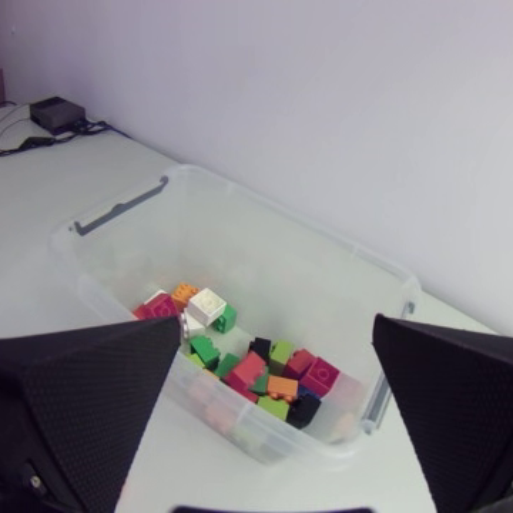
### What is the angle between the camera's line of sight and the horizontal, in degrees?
42

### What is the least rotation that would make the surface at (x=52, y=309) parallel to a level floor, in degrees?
0

